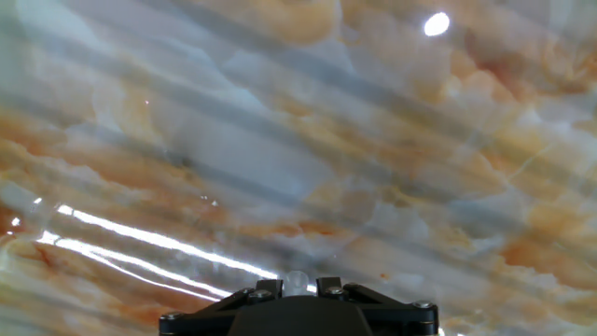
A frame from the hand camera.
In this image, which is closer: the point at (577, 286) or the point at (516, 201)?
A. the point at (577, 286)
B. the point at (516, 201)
B.
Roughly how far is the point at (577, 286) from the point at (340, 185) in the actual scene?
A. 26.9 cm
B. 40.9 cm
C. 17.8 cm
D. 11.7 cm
C.
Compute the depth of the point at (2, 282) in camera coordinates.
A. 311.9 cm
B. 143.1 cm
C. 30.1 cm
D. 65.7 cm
C.
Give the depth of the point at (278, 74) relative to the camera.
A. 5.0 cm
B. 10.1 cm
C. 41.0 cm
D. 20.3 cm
D.
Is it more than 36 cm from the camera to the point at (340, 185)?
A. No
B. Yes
A.
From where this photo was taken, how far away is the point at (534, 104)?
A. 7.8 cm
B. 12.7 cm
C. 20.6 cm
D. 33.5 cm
C.
